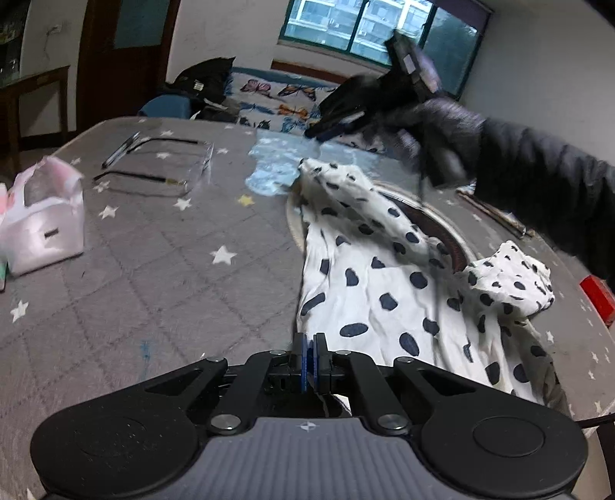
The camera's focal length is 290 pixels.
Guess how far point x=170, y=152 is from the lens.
39.8 cm.
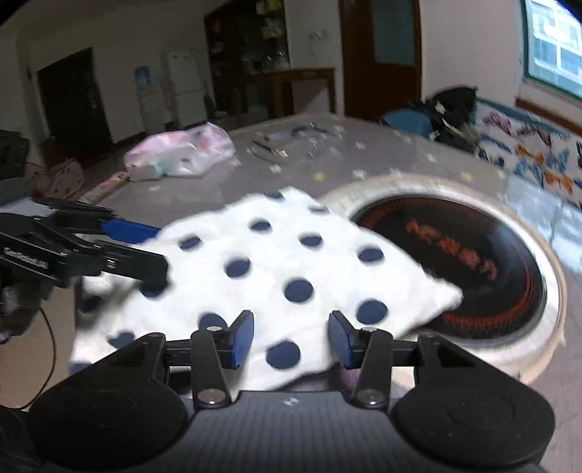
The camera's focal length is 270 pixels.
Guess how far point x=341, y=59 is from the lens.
218.1 cm.
